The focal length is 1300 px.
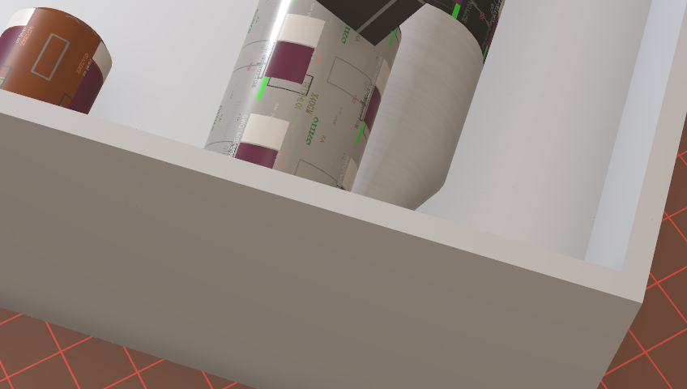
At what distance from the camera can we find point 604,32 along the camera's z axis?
32.08 inches

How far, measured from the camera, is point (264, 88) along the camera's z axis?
610mm

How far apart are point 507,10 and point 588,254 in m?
0.187

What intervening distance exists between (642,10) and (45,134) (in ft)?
1.448

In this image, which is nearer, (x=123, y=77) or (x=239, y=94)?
(x=239, y=94)

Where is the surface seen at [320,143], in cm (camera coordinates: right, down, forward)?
(-1.1, -2.3, 60.4)

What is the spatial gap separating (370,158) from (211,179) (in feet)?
0.588

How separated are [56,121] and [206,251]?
9.2 centimetres

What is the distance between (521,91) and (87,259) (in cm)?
30.2

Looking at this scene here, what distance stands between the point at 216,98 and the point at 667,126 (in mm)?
334

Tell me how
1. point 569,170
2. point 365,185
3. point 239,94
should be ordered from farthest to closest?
point 569,170 → point 365,185 → point 239,94

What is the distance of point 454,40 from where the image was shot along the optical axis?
0.712 m

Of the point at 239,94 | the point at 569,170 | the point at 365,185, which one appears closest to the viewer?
the point at 239,94

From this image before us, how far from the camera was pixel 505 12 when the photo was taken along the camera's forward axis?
82.1 cm

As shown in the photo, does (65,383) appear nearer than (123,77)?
Yes

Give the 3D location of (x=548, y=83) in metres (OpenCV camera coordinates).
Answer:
(0.125, -0.068, 0.795)

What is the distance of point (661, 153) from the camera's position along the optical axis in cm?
51.7

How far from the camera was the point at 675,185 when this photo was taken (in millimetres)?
765

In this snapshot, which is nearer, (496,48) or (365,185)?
(365,185)

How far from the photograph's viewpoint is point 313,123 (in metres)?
0.605

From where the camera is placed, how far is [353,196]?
1.652 feet

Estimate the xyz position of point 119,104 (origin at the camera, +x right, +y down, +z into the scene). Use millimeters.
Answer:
(-134, -53, 780)

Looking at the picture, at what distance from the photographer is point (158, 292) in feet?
2.052
